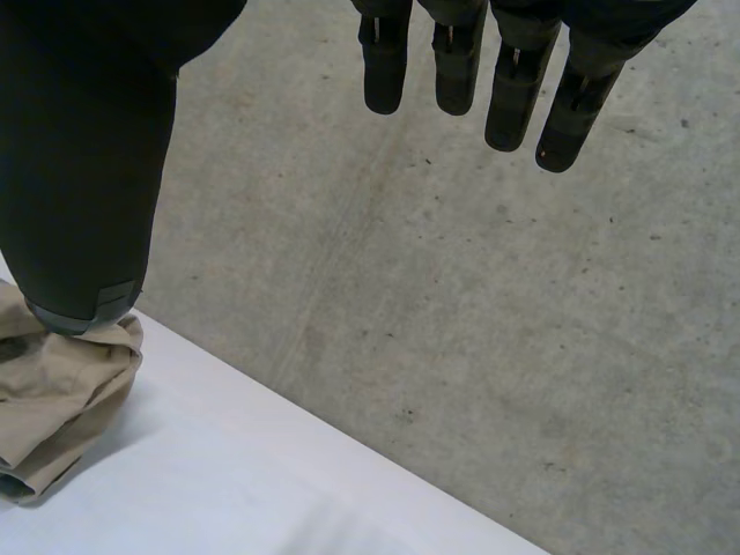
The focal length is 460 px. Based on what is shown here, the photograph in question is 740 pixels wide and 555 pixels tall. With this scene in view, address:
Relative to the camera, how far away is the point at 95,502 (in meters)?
0.360

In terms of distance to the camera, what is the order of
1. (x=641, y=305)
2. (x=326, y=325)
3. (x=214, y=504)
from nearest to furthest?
(x=214, y=504)
(x=641, y=305)
(x=326, y=325)

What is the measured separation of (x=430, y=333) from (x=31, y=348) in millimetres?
476

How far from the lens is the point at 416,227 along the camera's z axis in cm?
67.9

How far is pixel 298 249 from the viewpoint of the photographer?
728mm

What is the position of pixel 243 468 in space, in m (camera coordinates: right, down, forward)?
(-0.132, 0.211, 0.489)

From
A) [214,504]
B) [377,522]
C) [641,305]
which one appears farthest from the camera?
[641,305]

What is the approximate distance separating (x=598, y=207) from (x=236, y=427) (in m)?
0.555

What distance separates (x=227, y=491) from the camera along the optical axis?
1.446 feet

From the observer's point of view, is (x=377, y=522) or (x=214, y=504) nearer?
(x=214, y=504)

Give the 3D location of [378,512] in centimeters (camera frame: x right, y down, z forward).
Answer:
(1.5, 27.7, 52.5)

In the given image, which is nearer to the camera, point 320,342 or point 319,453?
point 319,453

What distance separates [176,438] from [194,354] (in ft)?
0.847

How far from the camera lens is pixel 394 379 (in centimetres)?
68.2

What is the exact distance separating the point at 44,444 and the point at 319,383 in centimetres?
40.9

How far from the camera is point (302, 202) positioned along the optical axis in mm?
729

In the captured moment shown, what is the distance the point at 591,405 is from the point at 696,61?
1.545 feet

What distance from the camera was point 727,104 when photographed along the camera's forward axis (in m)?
0.576

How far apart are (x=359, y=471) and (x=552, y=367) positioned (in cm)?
29.8

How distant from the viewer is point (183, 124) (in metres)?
0.791

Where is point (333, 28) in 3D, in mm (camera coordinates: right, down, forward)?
(-52, -392, 723)

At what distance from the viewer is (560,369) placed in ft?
2.039
